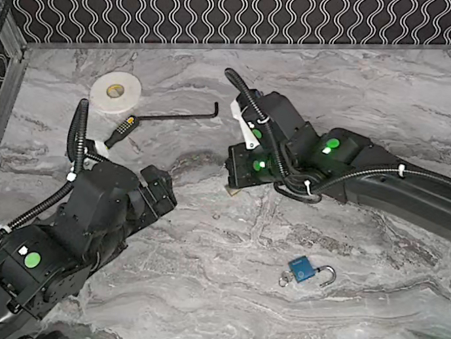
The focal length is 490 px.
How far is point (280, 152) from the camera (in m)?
0.624
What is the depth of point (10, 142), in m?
1.051
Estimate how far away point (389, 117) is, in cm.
109.3
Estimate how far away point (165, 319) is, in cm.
82.9
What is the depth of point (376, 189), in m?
0.541
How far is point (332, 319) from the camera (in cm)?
82.8
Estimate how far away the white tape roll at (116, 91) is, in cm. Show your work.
Physical size: about 11.7 cm
Edge pixels: (94, 80), (137, 102)
Apparent size = sqrt((137 - 94)^2 + (102 - 80)^2) = 48 px
Distance from the camera = focal length * physical size / apparent size = 490 * 11.7 / 48 = 119.4 cm
